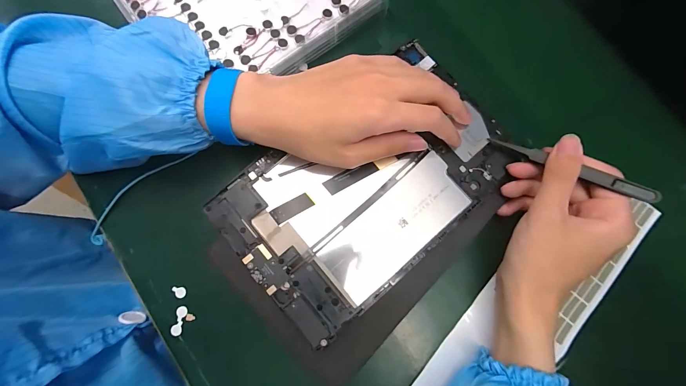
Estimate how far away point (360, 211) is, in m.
0.256
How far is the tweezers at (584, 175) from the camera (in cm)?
23.3
